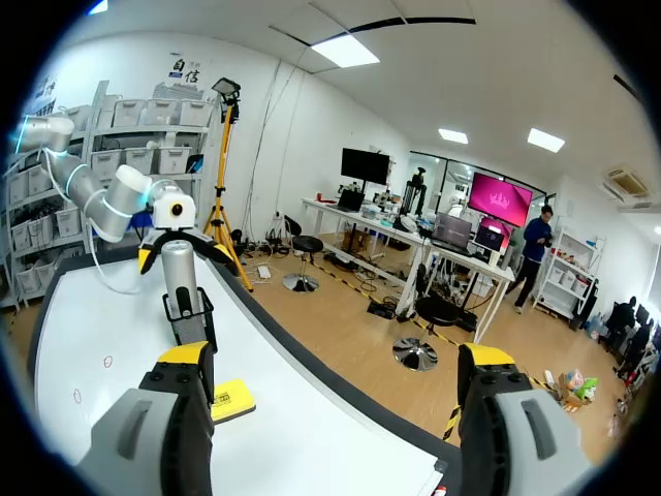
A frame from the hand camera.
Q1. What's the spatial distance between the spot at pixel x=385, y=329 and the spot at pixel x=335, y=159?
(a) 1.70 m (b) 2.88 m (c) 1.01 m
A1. b

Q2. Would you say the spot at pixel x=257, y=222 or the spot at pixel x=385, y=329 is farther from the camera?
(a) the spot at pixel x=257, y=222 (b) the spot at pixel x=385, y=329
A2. a

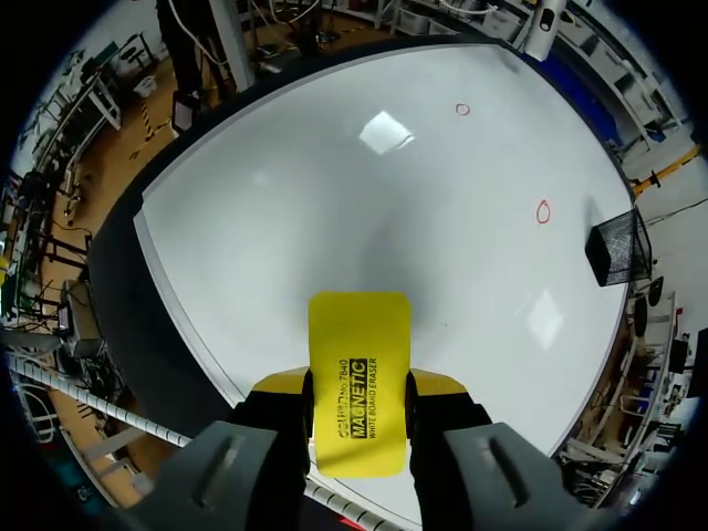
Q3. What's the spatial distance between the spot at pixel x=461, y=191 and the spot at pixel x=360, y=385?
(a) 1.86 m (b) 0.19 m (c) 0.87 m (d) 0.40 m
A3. b

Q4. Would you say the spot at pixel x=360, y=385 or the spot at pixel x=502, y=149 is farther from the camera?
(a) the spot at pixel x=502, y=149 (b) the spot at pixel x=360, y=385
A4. a

